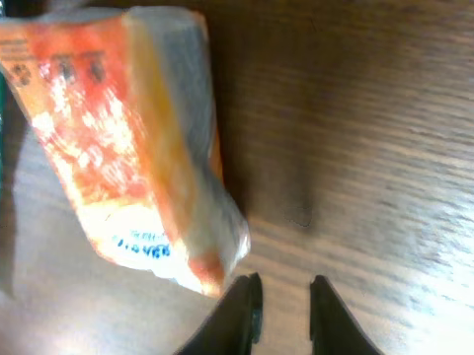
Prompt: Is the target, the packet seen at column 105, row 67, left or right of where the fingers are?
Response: Going by the photo, left.

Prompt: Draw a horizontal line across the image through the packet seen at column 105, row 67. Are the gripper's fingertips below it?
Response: Yes.

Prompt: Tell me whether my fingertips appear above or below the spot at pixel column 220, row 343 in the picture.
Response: In the picture, the fingertips are above the spot at pixel column 220, row 343.

